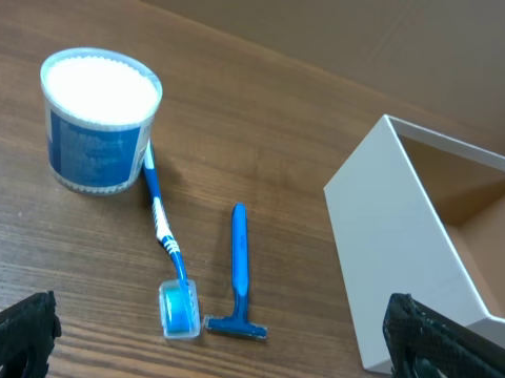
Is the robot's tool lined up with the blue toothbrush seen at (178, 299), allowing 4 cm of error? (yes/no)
No
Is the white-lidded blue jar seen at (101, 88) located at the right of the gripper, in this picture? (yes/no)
No
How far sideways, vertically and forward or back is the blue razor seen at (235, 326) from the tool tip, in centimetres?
0.9 right, 11.1 down and 9.5 forward
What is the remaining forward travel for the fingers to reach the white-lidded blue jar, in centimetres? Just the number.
16.8
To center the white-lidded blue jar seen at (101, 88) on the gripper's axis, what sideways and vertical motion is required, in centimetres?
8.3 left and 3.2 up
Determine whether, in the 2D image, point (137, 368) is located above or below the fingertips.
Below
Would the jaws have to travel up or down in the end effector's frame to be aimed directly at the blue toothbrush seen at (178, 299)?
down
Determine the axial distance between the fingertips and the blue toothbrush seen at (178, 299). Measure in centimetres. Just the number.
10.0
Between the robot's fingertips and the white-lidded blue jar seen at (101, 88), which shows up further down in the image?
The robot's fingertips
